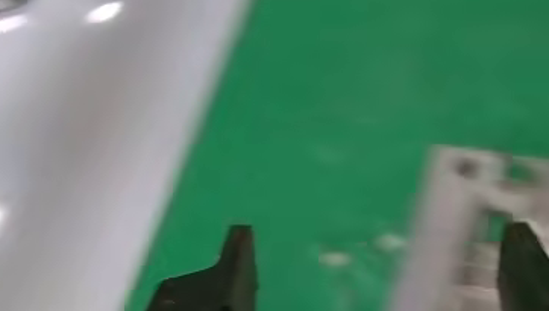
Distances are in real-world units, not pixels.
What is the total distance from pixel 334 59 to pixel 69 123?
159 mm

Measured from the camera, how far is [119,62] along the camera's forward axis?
409mm

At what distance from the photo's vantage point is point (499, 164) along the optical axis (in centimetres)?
28.4

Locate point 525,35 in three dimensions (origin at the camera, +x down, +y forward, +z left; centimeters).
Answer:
(-5.8, 31.6, -12.1)

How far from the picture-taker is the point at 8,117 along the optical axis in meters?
0.417

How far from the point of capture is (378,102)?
326 millimetres

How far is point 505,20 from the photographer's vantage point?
0.325 metres

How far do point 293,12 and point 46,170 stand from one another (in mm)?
164

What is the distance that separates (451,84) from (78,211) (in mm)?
203

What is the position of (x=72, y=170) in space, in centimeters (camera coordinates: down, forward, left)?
(0.9, 37.5, 11.0)

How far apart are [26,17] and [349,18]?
0.230 metres

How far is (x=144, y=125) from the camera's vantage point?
14.72 inches

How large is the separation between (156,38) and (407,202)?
7.64 inches

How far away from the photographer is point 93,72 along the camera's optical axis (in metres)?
0.412

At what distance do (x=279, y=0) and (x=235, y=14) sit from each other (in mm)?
27

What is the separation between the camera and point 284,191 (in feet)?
1.044

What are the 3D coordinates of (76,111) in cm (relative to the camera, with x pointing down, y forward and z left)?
(-2.4, 39.9, 11.4)

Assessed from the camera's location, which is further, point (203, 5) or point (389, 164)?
point (203, 5)

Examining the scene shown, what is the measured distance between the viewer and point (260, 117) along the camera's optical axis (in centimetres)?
34.8
